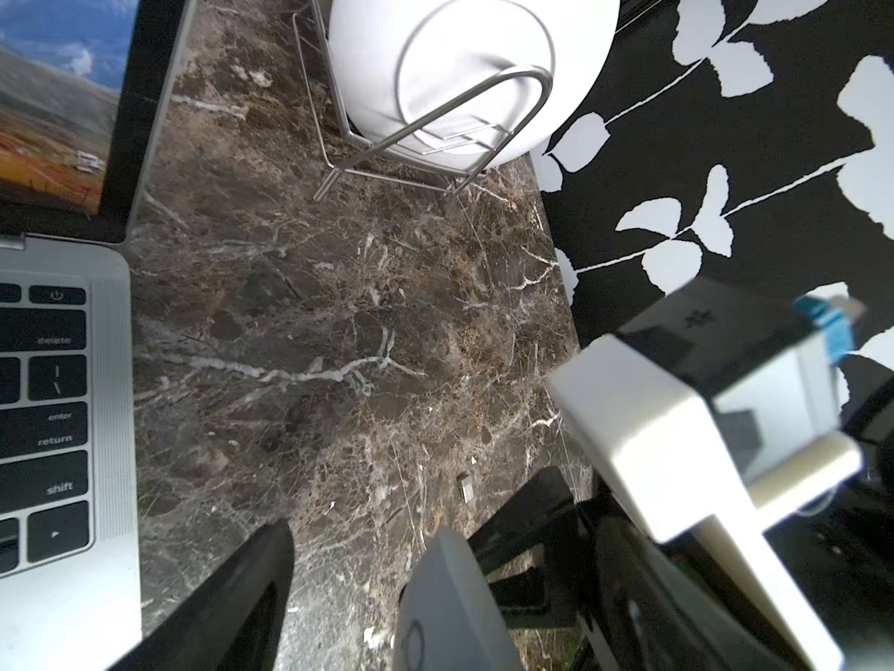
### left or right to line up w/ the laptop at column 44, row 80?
Left!

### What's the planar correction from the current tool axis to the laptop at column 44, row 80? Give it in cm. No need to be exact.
It's 13 centimetres to the left and 10 centimetres up in the gripper's frame.

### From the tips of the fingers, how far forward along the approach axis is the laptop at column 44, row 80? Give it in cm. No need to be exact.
8 centimetres along the approach axis.

